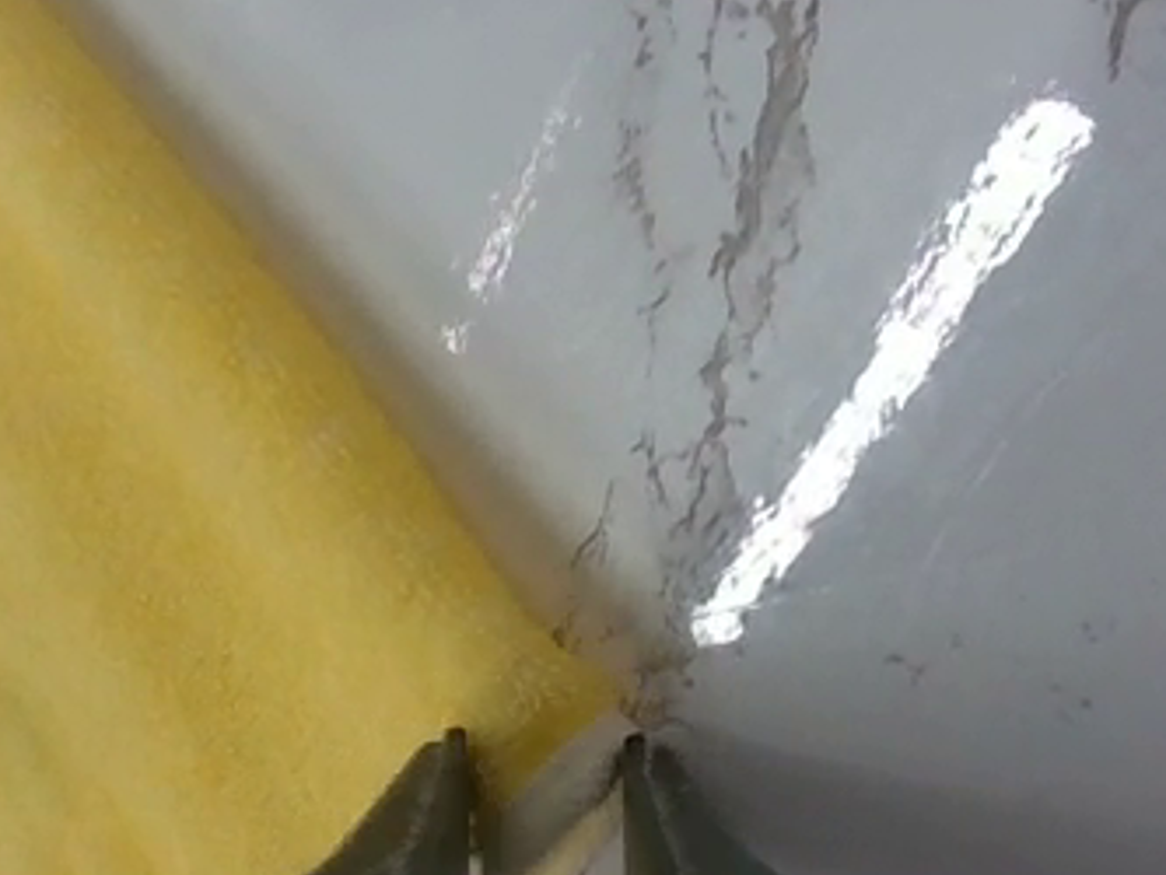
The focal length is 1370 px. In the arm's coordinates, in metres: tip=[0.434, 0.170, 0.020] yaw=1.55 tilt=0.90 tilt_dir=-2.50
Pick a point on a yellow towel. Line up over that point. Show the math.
Yellow towel: pixel (50, 593)
Going straight down, the gripper lands at: (566, 776)
Gap right in the picture ≈ -0.101 m
Gap up in the picture ≈ 0.009 m
Picture right, in the arm's axes = (cos(yaw), sin(yaw)) = (cos(1.55), sin(1.55)) = (0.021, 1.000)
Picture up, in the arm's axes = (-sin(yaw), cos(yaw)) = (-1.000, 0.021)
Move = gap right · picture right + gap up · picture up = -0.101 · (0.021, 1.000) + 0.009 · (-1.000, 0.021) = (-0.011, -0.101) m
Target = tip + move = (0.434, 0.170) + (-0.011, -0.101) = (0.423, 0.069) m
Length of the move = √((-0.011)² + (-0.101)²) = 0.102 m
Lined up already (within 0.02 m)? 0.102 ≥ 0.02, so no
